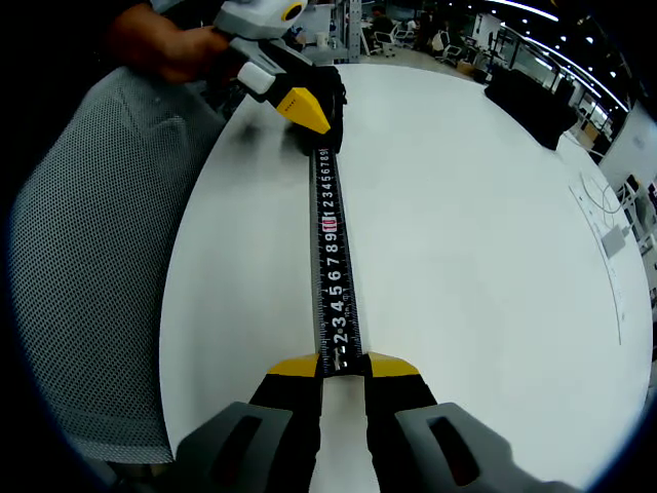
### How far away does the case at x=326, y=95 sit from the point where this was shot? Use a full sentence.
The z-distance from the camera to the case at x=326, y=95 is 16.7 centimetres.

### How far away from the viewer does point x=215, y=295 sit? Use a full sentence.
From the lens, point x=215, y=295 is about 14.6 centimetres away.

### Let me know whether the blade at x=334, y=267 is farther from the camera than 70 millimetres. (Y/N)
Y.

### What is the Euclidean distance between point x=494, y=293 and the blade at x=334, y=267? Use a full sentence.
In the real scene, point x=494, y=293 and the blade at x=334, y=267 are separated by 12.9 centimetres, point to point.

